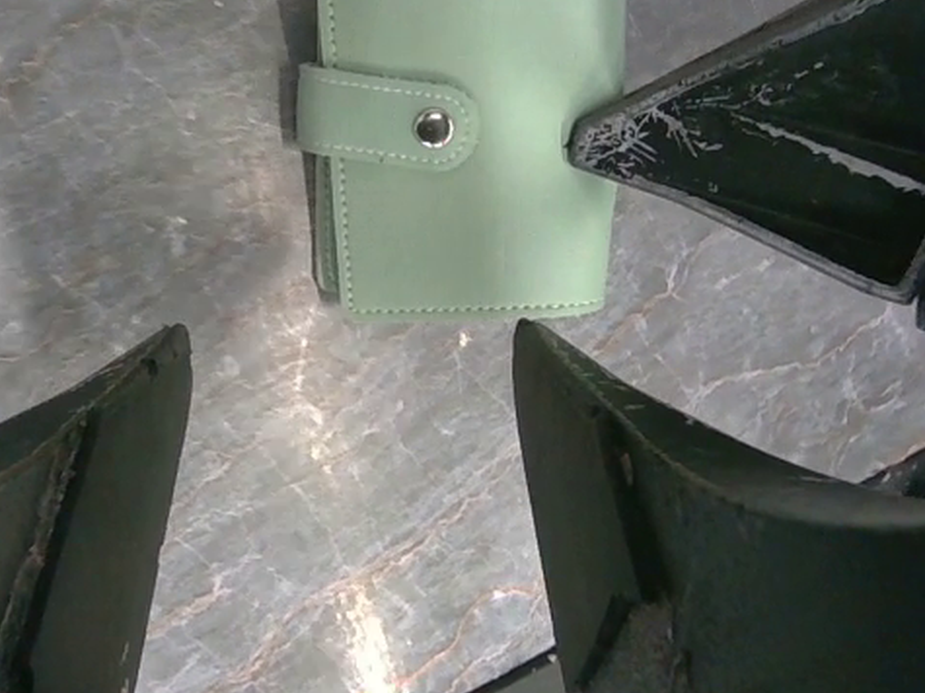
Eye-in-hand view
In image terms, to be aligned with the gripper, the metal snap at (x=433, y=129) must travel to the left.
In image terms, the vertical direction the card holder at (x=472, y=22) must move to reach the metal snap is down.
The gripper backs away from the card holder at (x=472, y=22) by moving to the left.
